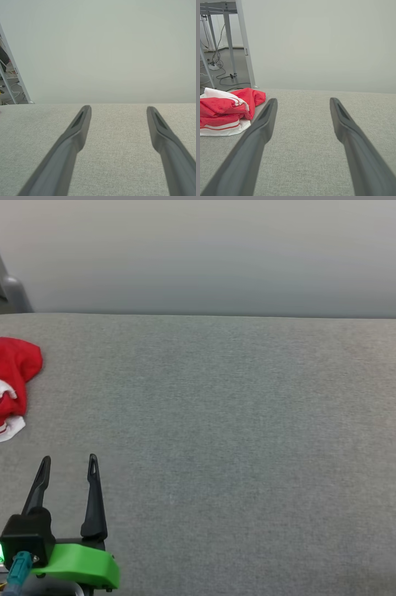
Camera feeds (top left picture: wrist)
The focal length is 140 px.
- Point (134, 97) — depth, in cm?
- ~66.8 centimetres
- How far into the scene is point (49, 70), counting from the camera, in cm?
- ~76.8 centimetres
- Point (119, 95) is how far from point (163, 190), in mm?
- ~516 millimetres
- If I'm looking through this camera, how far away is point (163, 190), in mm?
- ~197 millimetres
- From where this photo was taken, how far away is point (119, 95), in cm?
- ~69.0 centimetres
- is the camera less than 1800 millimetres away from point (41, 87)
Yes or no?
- yes
